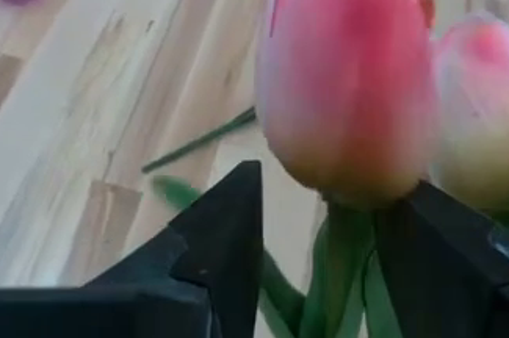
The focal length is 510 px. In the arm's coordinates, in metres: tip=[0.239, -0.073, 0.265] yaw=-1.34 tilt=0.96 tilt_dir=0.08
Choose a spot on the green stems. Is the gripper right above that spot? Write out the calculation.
Green stems: at (337, 273)
Where the gripper would land: (318, 187)
Offset right in the picture ≈ 0.007 m
Offset up in the picture ≈ -0.016 m
Picture right, in the arm's axes = (cos(yaw), sin(yaw)) = (cos(-1.34), sin(-1.34)) = (0.229, -0.973)
Picture up, in the arm's axes = (-sin(yaw), cos(yaw)) = (0.973, 0.229)
Move = offset right * picture right + offset up * picture up = 0.007 * (0.229, -0.973) + (-0.016) * (0.973, 0.229) = (-0.014, -0.010) m
Target = tip + move = (0.239, -0.073) + (-0.014, -0.010) = (0.225, -0.083) m
Length of the move = sqrt((-0.014)^2 + (-0.010)^2) = 0.017 m
Lined up (within 0.02 m)? 0.017 < 0.02, so yes
